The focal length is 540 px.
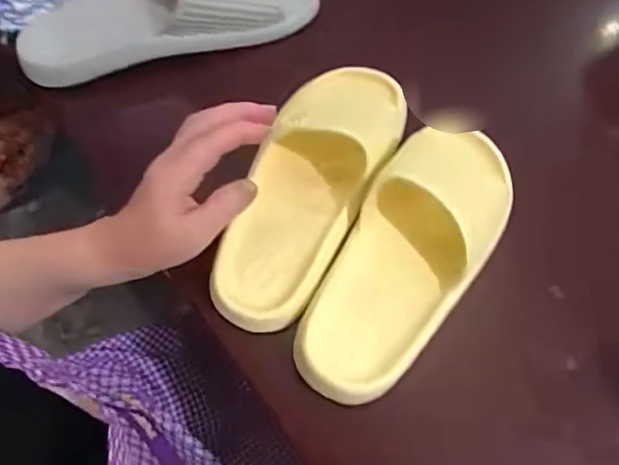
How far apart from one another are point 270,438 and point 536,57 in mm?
643

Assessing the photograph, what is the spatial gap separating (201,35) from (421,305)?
0.32 m

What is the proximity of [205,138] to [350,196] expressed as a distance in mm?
137

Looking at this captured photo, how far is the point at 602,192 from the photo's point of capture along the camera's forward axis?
464 mm

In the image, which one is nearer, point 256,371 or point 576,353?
point 256,371

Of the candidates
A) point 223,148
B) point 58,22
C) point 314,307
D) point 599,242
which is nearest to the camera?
point 223,148

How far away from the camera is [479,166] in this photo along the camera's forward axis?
0.43m

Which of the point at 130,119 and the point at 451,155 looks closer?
the point at 451,155

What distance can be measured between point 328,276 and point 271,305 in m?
0.05

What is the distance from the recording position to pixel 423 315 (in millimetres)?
396

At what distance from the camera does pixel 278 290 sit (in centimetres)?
40.8

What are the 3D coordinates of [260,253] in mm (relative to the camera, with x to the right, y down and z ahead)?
(-39, 17, 425)

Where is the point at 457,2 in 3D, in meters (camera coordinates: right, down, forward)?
(0.185, -0.287, 0.674)

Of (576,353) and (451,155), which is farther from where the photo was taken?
(576,353)

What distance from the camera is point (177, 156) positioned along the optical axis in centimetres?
35.5

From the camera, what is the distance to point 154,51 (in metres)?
0.50

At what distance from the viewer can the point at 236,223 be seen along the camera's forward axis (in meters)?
0.43

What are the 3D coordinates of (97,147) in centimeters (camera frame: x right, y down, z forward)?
(-33.6, -13.5, 85.5)

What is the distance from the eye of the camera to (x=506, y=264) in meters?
0.51

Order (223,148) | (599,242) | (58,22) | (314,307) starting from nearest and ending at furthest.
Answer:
(223,148), (314,307), (599,242), (58,22)

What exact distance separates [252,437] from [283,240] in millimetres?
279

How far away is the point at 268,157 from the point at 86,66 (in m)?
0.20

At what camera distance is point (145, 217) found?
36.3 cm
